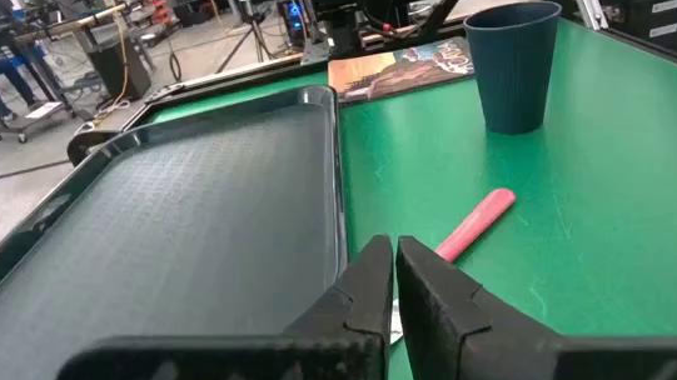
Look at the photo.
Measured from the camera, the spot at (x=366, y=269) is 8 cm away.
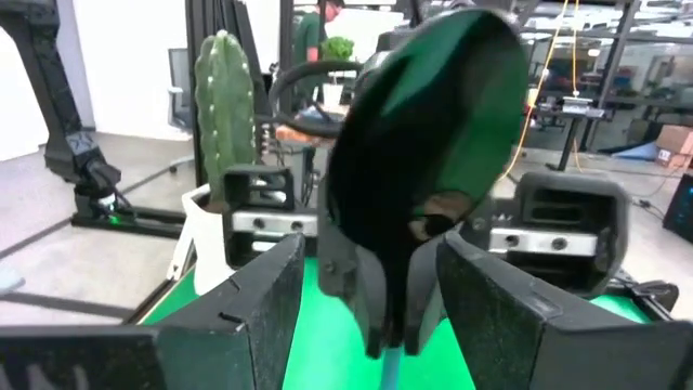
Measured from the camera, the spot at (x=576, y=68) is 442 cm away.
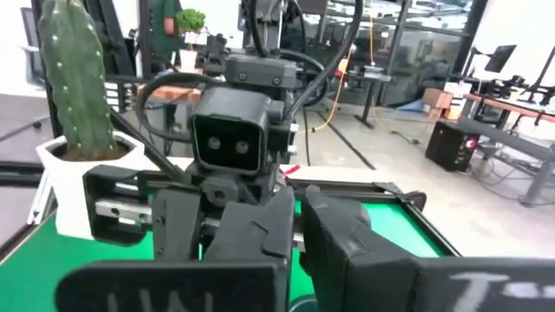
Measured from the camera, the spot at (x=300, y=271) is 44 cm away.
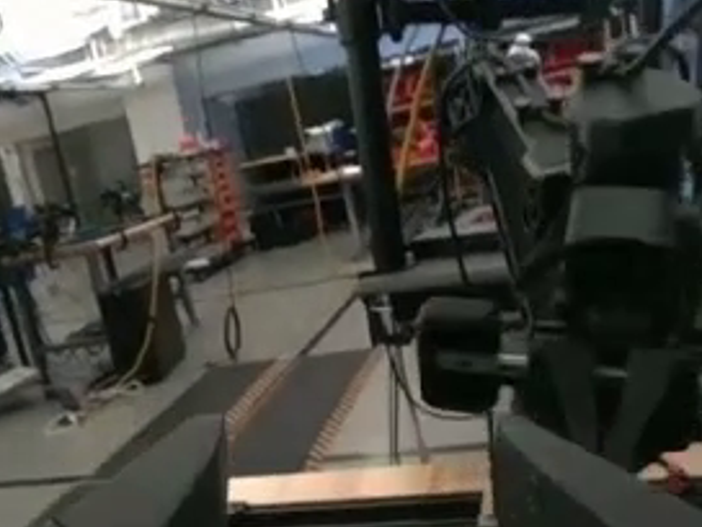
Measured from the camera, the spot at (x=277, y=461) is 300 cm away.
